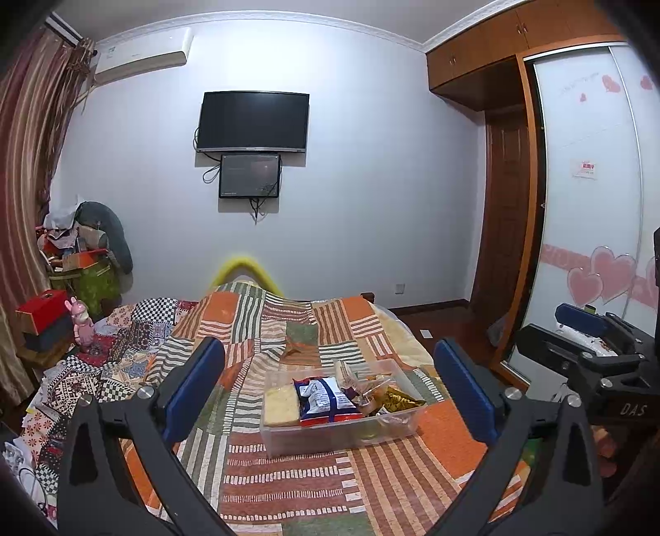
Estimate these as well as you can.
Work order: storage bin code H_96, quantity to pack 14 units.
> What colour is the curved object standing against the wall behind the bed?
It is yellow.
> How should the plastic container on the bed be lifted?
Keep it level, supporting both sides.
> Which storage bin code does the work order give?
H_96
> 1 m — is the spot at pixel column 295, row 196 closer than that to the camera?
No.
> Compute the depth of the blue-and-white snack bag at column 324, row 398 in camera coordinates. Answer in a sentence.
By my estimate, the blue-and-white snack bag at column 324, row 398 is 0.33 m from the camera.
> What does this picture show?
It shows a bedroom seen from behind a gripper, with a clear box of packaged items on a bed and two screens on the far wall.
